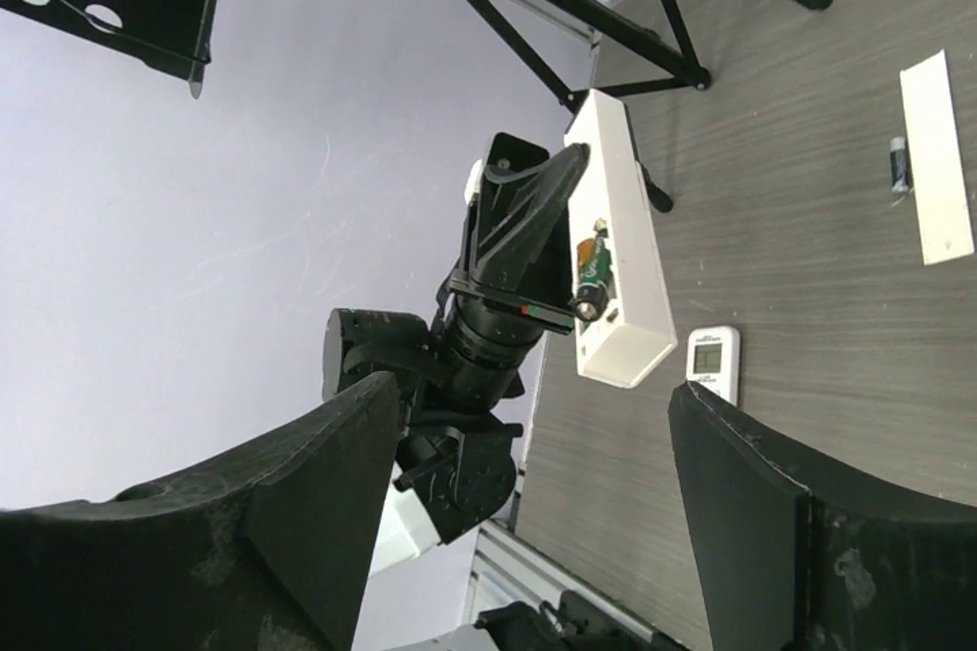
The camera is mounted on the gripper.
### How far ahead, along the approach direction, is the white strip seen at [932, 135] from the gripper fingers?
0.274 meters ahead.

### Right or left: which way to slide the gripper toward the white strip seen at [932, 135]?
From what I can see, right.

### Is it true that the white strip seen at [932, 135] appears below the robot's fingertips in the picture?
No.

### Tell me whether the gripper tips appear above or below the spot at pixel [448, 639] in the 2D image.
The gripper tips appear above the spot at pixel [448, 639] in the 2D image.

